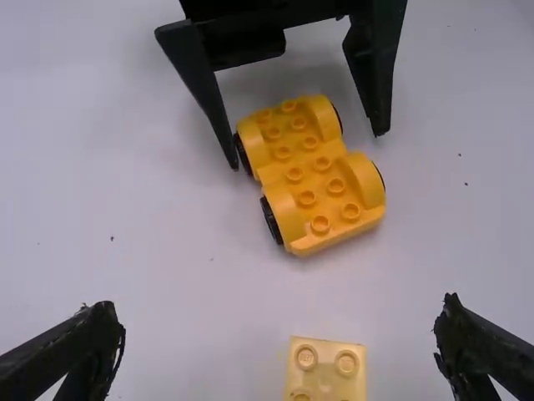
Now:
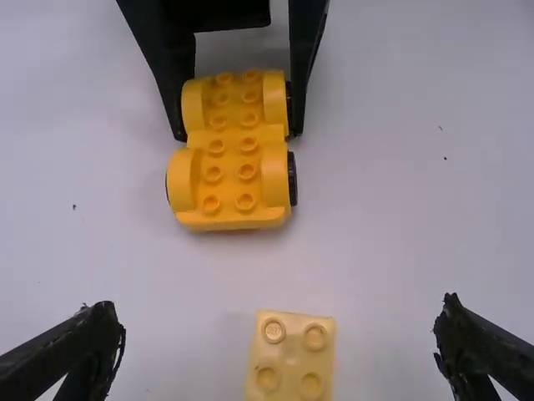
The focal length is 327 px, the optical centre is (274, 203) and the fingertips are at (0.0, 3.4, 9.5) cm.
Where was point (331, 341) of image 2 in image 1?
[363, 367]
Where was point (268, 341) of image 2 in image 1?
[301, 368]
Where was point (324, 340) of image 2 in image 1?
[356, 366]
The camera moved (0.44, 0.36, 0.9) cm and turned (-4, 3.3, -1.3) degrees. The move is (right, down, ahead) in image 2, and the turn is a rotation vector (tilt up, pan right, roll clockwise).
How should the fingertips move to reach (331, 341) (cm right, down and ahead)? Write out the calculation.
Match in image 1: (363, 367)
Lens distortion: small
Corrected for the turn = (363, 367) rotated by (4, -3.3, 1.3) degrees = (337, 339)
Disparity in x = 337 − 331 = 6 px, too small to triangulate
Depth ≈ 12.6 cm
Right of the camera = (x − centre x) × depth ÷ focal length = (331 − 274) × 12.6 ÷ 327 = 2.2 cm
Down from the camera = (y − centre y) × depth ÷ focal length = (341 − 203) × 12.6 ÷ 327 = 5.3 cm
From the fingertips = (right, down, depth) − fingertips = (2.2, 5.3, 12.6) − (0.0, 3.4, 9.5) = (2.2, 1.9, 3.1) cm
Would the fingertips close on that exact spot? no
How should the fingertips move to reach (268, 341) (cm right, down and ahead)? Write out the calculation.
Match in image 1: (301, 368)
Lens distortion: small, but the point shifts too little to triangulate reliably
Depth ≈ 12.6 cm
Right of the camera = (x − centre x) × depth ÷ focal length = (268 − 274) × 12.6 ÷ 327 = -0.2 cm
Down from the camera = (y − centre y) × depth ÷ focal length = (341 − 203) × 12.6 ÷ 327 = 5.3 cm
From the fingertips = (right, down, depth) − fingertips = (-0.2, 5.3, 12.6) − (0.0, 3.4, 9.5) = (-0.2, 1.9, 3.1) cm
Would the fingertips close on that exact spot? no
